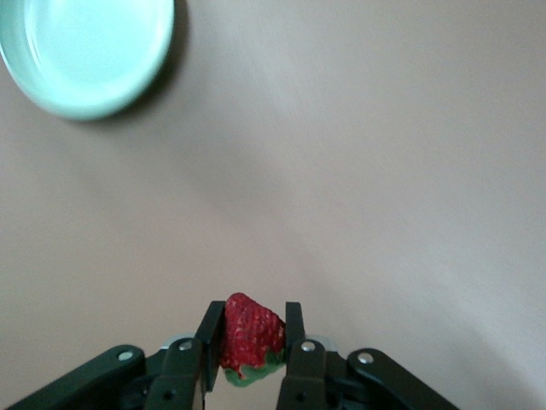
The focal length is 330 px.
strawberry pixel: (248, 339)
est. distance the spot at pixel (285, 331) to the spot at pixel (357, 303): 19 cm.
